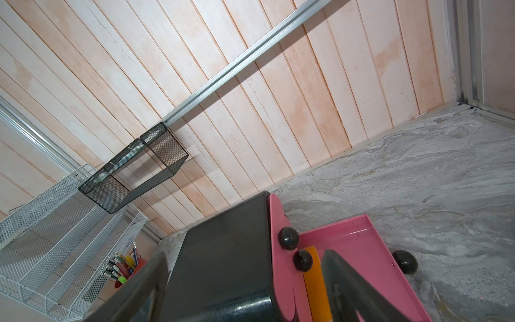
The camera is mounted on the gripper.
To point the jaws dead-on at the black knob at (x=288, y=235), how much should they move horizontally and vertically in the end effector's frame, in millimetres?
60 millimetres to the right / 126 millimetres down.
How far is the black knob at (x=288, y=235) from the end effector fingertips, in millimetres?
191 millimetres.
